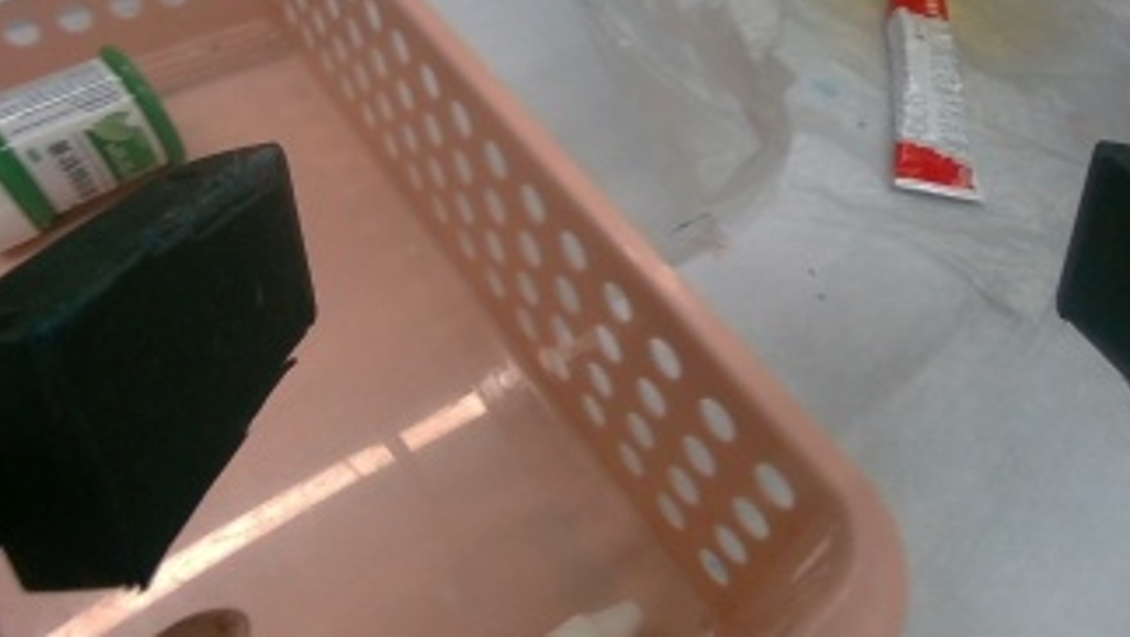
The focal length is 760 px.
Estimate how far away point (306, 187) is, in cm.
24.1
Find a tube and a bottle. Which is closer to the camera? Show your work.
Tube: pixel (925, 89), depth: about 29.1 cm
Bottle: pixel (47, 141), depth: about 20.2 cm
Compare the depths: 20.2 < 29.1
Closer: bottle
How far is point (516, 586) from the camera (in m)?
0.177
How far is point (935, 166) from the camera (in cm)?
27.3
